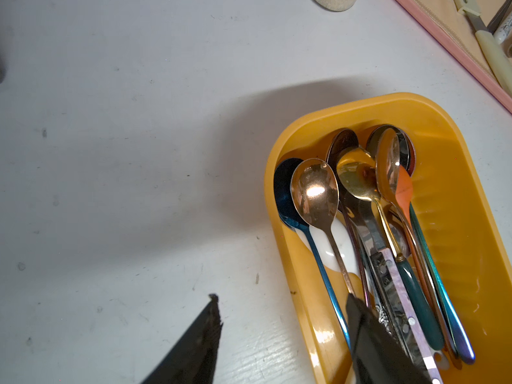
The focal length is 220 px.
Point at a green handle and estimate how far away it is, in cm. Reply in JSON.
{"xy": [429, 323], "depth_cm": 18.6}
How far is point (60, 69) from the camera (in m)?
0.18
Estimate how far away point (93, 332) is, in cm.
15.8
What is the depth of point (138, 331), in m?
0.16
